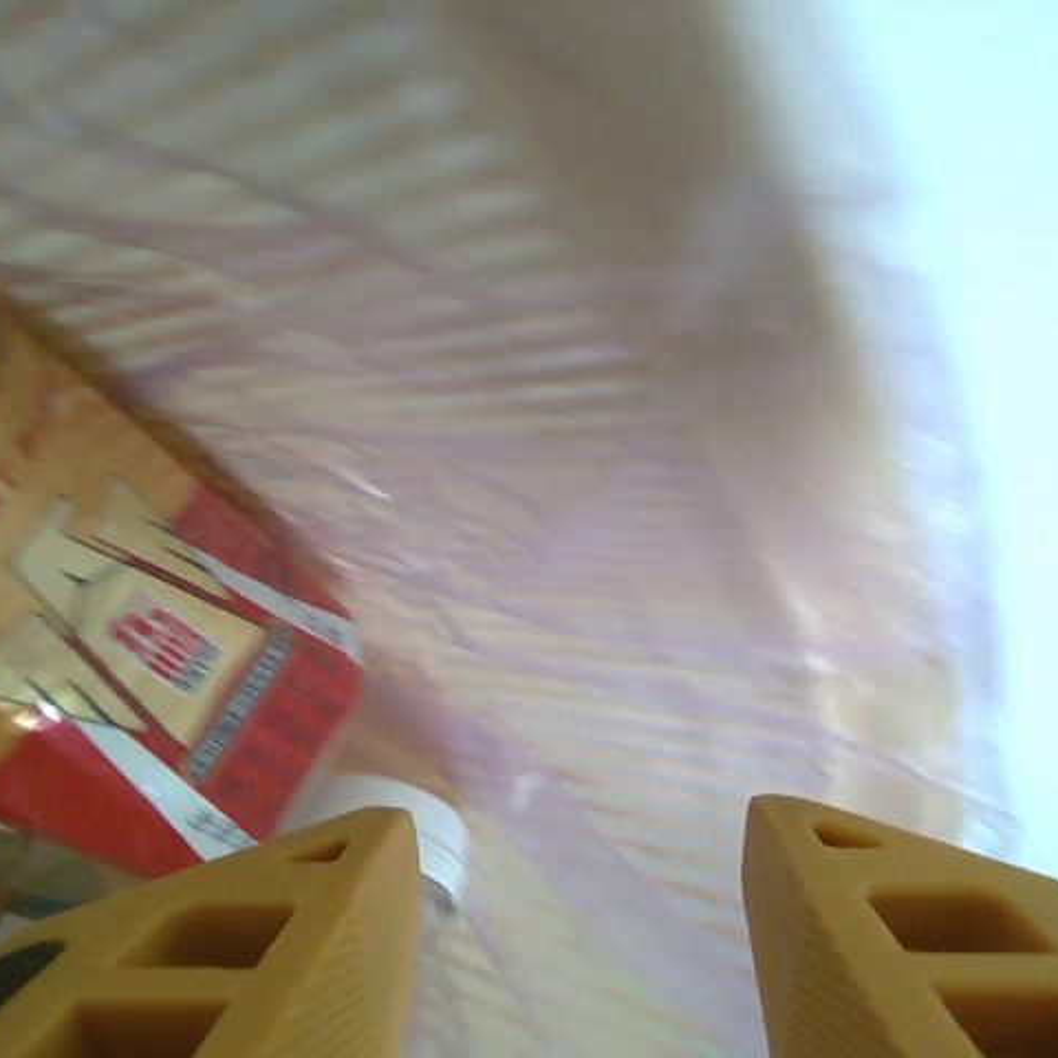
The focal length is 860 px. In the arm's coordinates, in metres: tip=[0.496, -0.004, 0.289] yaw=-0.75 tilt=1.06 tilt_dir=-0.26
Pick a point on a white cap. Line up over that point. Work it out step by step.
White cap: pixel (439, 827)
Where the gripper would land: (207, 740)
Offset right in the image ≈ 0.052 m
Offset up in the image ≈ -0.029 m
Image right, in the arm's axes = (cos(yaw), sin(yaw)) = (cos(-0.75), sin(-0.75)) = (0.732, -0.682)
Image up, in the arm's axes = (-sin(yaw), cos(yaw)) = (0.682, 0.732)
Move = offset right × image right + offset up × image up = 0.052 × (0.732, -0.682) + (-0.029) × (0.682, 0.732) = (0.018, -0.057) m
Target = tip + move = (0.496, -0.004) + (0.018, -0.057) = (0.514, -0.061) m
Length of the move = √(0.018² + (-0.057)²) = 0.060 m
Lined up to begin with (within 0.02 m)? 0.060 ≥ 0.02, so no
